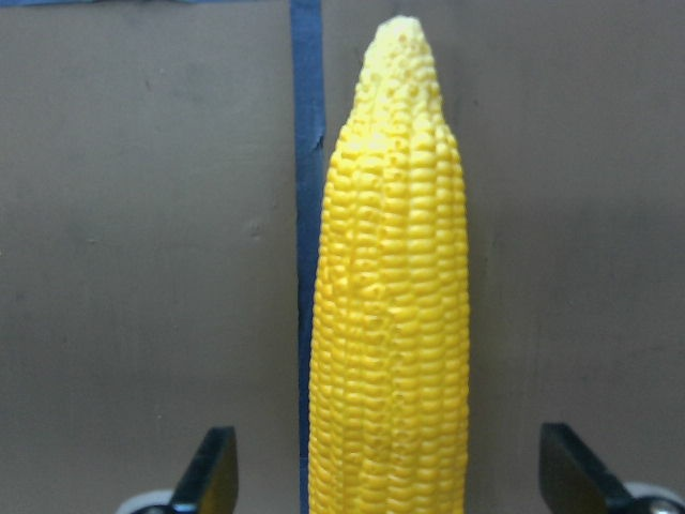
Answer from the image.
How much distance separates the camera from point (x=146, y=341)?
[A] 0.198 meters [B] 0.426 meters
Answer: A
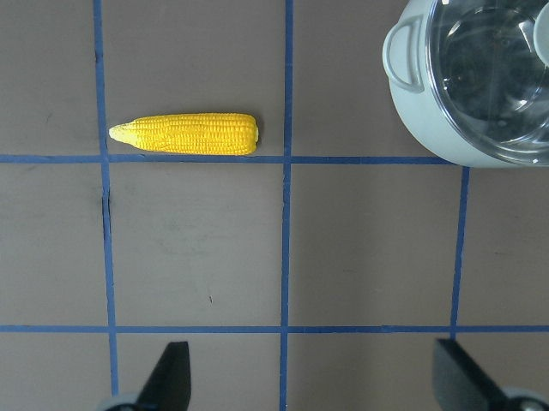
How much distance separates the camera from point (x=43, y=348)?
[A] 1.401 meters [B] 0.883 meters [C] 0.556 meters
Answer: C
